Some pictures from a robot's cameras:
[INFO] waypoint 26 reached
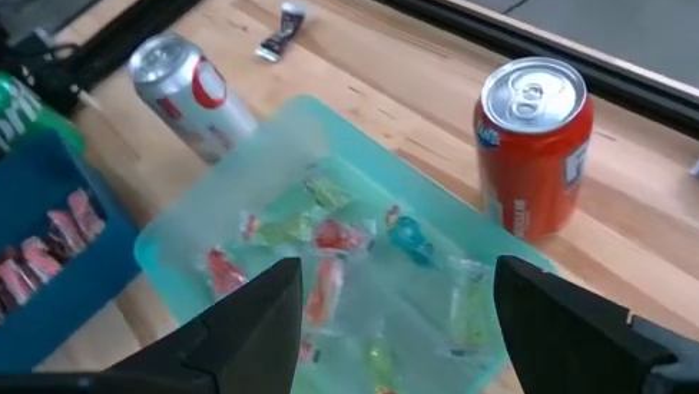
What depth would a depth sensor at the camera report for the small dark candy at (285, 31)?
Close to 0.542 m.
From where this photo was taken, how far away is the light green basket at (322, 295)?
Somewhere near 0.349 m.
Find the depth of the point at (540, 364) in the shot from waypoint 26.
Somewhere near 0.084 m.
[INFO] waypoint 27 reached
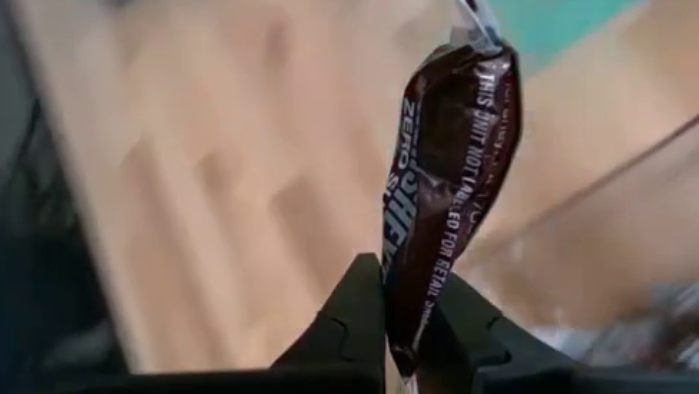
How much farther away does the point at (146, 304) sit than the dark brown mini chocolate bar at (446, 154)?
The point at (146, 304) is farther by 0.317 m.
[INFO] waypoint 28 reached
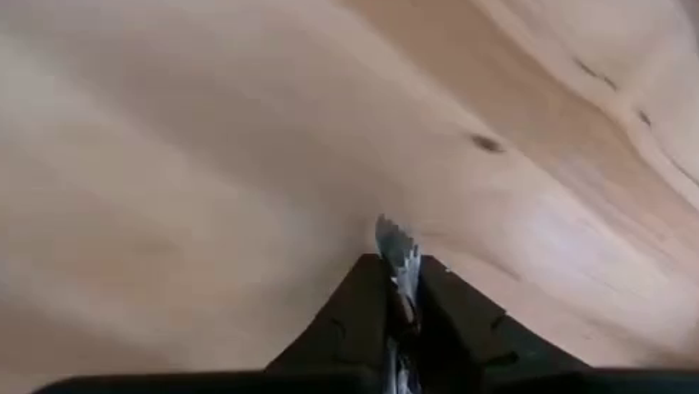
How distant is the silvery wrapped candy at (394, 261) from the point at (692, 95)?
I'd say 0.074 m.
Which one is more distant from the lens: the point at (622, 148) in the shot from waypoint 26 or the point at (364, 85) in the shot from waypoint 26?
My answer is the point at (364, 85) in the shot from waypoint 26.
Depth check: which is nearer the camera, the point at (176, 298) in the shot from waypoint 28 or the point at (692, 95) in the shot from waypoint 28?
That's the point at (692, 95) in the shot from waypoint 28.
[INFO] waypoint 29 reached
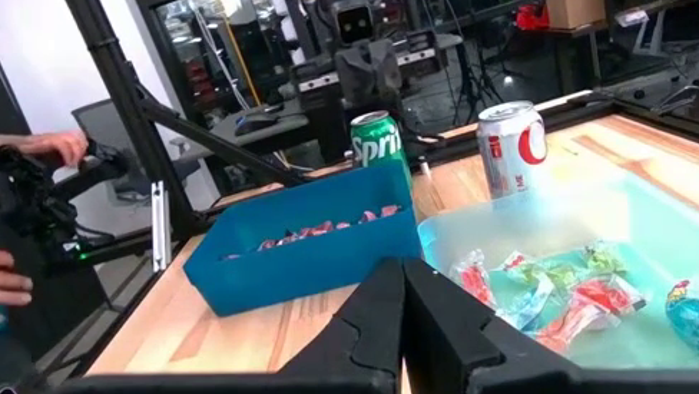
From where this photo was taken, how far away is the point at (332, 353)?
About 0.063 m from the camera.
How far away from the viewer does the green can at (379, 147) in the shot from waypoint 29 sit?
Estimated at 0.623 m.
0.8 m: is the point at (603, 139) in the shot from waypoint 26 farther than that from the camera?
No
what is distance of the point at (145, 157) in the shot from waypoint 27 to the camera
Depth: 0.405 m.
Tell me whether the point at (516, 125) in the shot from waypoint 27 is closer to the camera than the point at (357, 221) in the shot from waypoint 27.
Yes
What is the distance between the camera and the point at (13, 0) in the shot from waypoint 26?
Around 2.914 m.
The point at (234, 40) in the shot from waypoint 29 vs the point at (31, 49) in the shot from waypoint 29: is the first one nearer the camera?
No
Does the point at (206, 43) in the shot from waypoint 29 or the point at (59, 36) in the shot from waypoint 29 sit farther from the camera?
The point at (206, 43) in the shot from waypoint 29 sits farther back.
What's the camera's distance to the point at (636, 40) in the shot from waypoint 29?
It's about 2.868 m away.
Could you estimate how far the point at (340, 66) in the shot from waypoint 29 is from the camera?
About 0.561 m.
